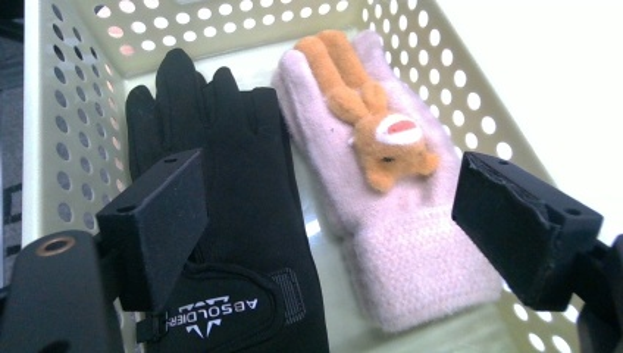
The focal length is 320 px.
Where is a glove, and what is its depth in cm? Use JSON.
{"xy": [422, 272], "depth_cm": 15.5}
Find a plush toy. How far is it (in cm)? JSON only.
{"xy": [388, 140], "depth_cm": 16.1}
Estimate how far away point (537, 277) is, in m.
0.071
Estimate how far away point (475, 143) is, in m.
0.171
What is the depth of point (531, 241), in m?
0.073
